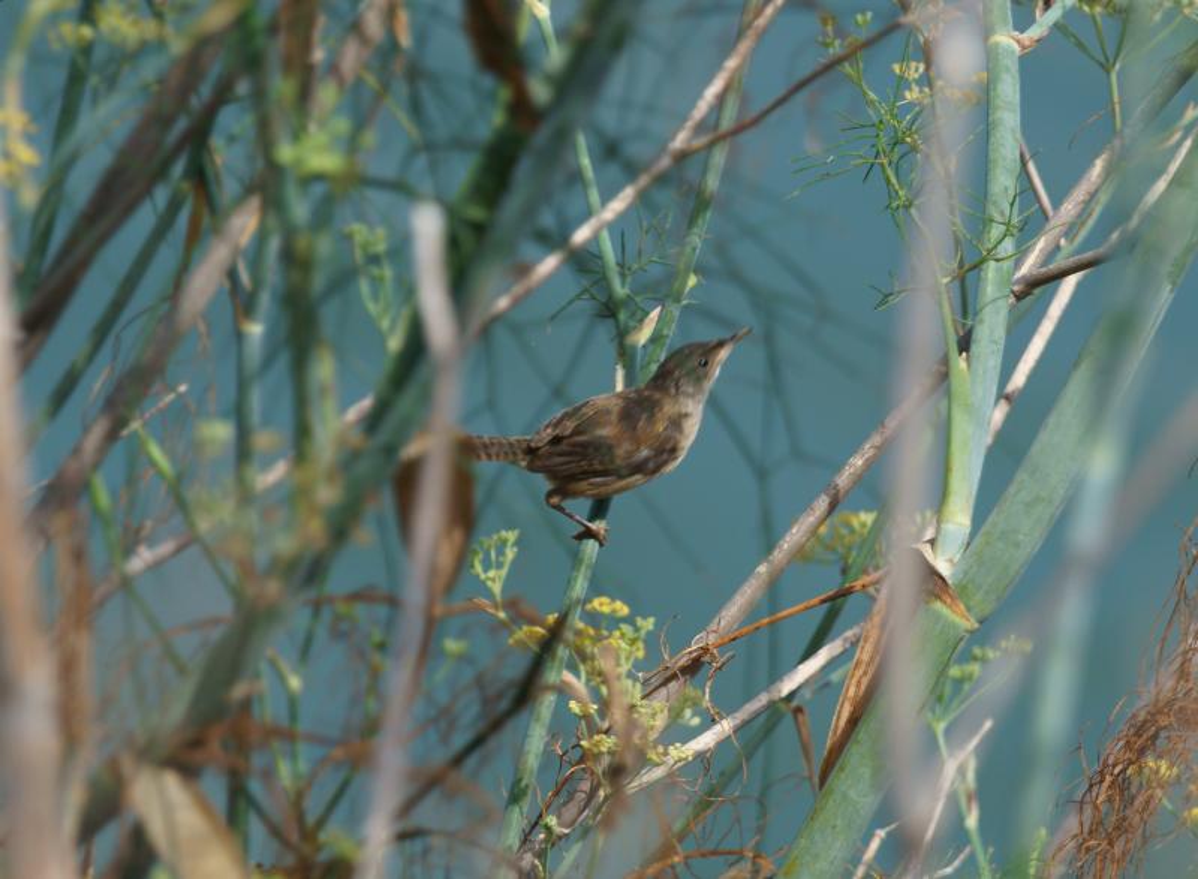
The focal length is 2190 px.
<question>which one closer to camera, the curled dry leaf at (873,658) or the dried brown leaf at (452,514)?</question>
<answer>the dried brown leaf</answer>
